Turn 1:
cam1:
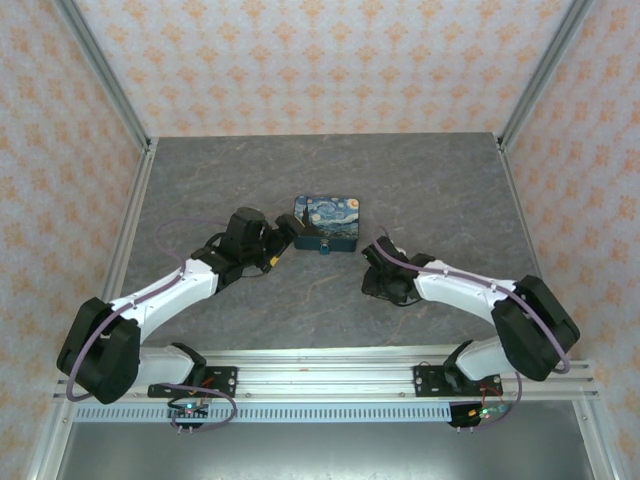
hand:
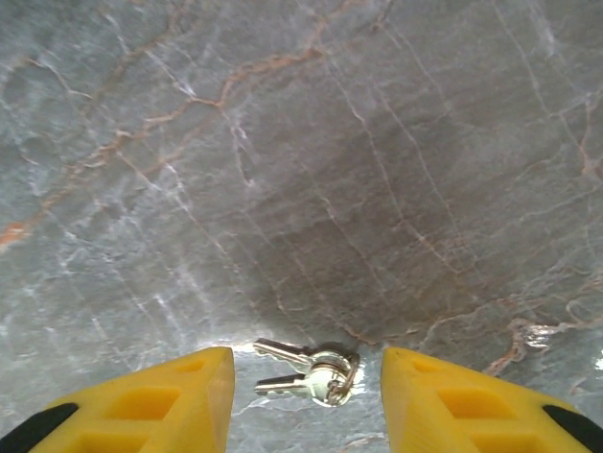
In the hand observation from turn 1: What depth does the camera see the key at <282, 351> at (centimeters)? 11.2 centimetres
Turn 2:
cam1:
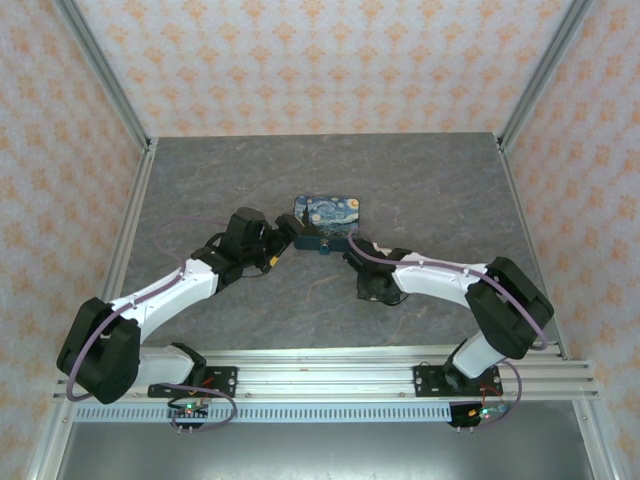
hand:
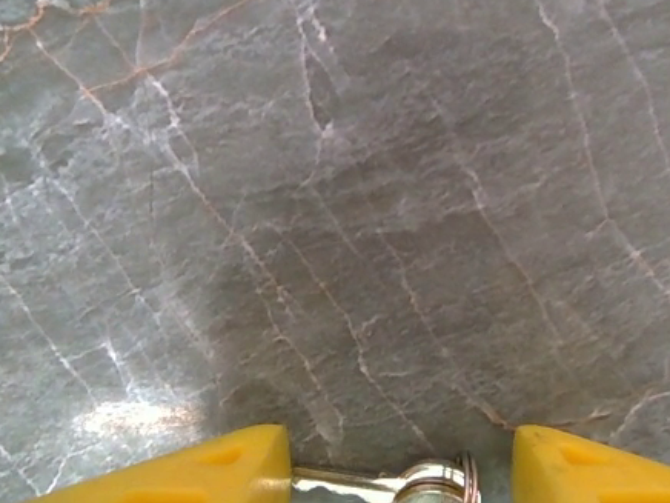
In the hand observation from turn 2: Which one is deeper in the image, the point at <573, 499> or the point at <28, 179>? The point at <28, 179>
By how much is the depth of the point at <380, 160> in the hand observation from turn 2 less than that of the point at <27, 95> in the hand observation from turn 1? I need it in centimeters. 3.1 centimetres
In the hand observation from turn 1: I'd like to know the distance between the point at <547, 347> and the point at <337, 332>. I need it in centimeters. 5.4 centimetres
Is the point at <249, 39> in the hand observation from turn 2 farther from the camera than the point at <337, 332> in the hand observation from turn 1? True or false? False
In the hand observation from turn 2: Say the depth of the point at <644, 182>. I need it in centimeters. 8.1 centimetres
